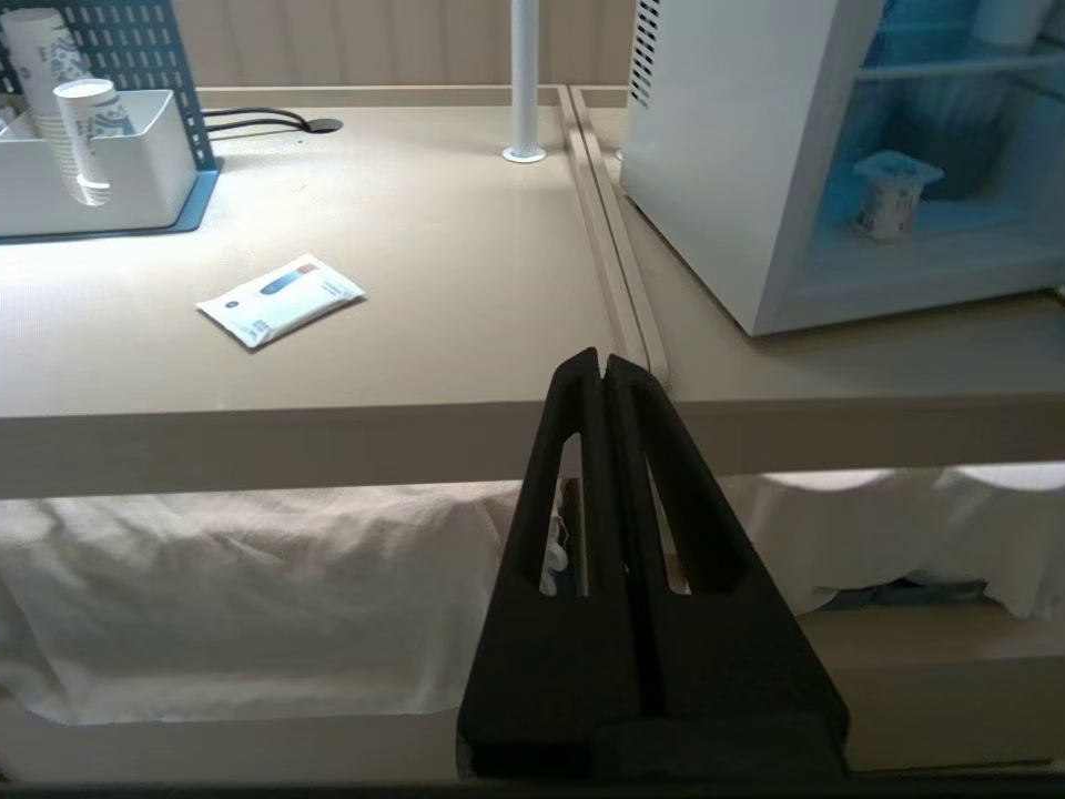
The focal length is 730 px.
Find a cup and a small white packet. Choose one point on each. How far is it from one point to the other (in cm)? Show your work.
Cup: pixel (48, 62), depth ≈ 71.3 cm
Small white packet: pixel (300, 292), depth ≈ 68.4 cm
Gap across the image ≈ 34.8 cm
Depth gap = 71.3 - 68.4 = 2.9 cm
Total distance = √(gap across the image² + depth gap²) = √(34.8² + 2.9²) = 34.9 cm
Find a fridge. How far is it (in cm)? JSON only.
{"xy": [901, 157], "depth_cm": 67.2}
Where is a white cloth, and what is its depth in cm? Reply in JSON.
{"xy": [260, 603], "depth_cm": 89.6}
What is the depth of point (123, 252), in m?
0.746
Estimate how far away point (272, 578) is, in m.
0.883
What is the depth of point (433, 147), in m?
0.967
